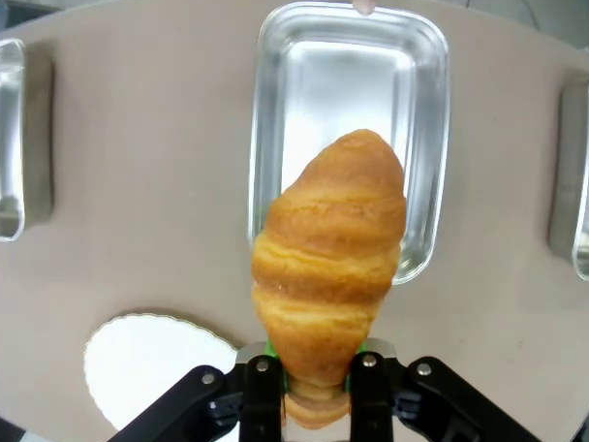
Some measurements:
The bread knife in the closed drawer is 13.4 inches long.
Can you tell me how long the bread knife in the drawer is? The bread knife is 13.4 inches long.
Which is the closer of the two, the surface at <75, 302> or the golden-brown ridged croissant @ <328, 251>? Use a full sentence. When the surface at <75, 302> and the golden-brown ridged croissant @ <328, 251> are compared by distance to the camera, the closer is the golden-brown ridged croissant @ <328, 251>.
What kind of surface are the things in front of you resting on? A plain beige-brown tabletop
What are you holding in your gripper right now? I'm holding a golden-brown croissant.
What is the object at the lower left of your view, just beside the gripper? It is a white plate with a scalloped edge.
